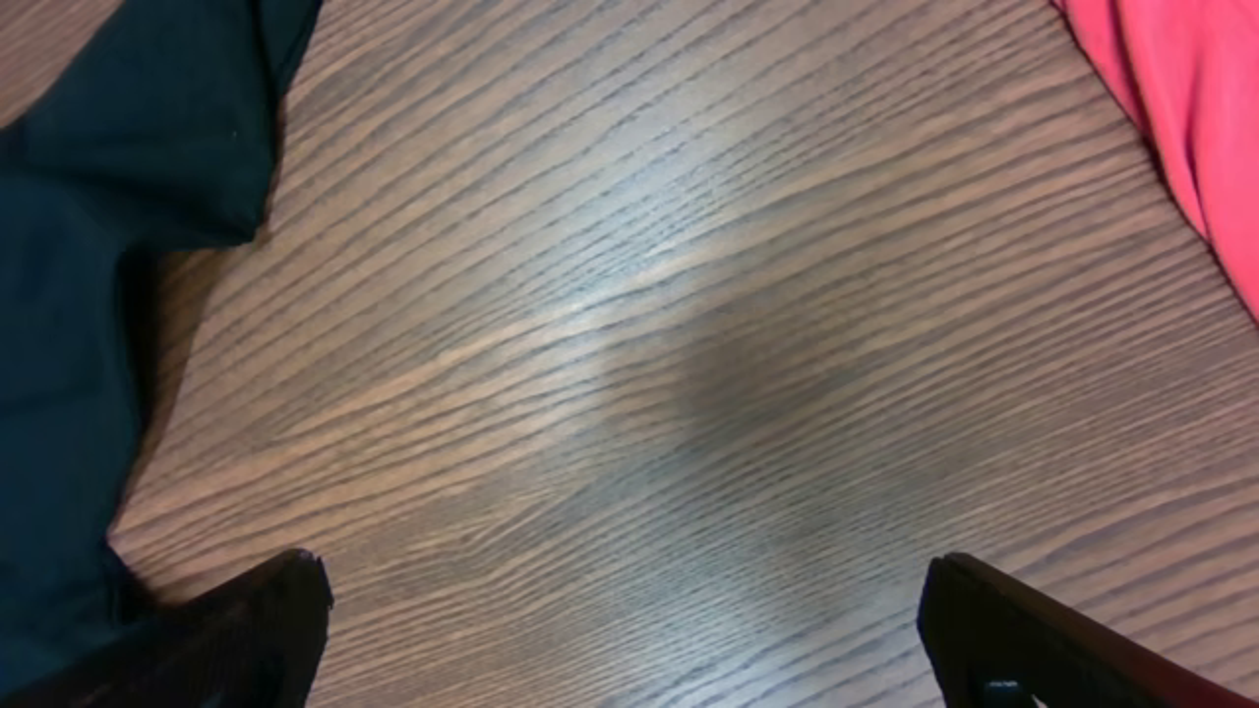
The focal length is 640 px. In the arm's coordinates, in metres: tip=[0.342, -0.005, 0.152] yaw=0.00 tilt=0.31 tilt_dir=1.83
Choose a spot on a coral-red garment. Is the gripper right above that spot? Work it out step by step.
Coral-red garment: pixel (1181, 118)
Going straight down, the gripper lands at: (659, 386)
Error right in the picture ≈ 0.177 m
Error up in the picture ≈ 0.099 m
Picture right, in the arm's axes = (cos(yaw), sin(yaw)) = (cos(0.00), sin(0.00)) = (1.000, 0.000)
Picture up, in the arm's axes = (-sin(yaw), cos(yaw)) = (0.000, 1.000)
Move = error right × picture right + error up × picture up = 0.177 × (1.000, 0.000) + 0.099 × (0.000, 1.000) = (0.177, 0.099) m
Goal = tip + move = (0.342, -0.005) + (0.177, 0.099) = (0.519, 0.094) m
Length of the move = √(0.177² + 0.099²) = 0.203 m
Lined up (within 0.02 m)? 0.203 ≥ 0.02, so no
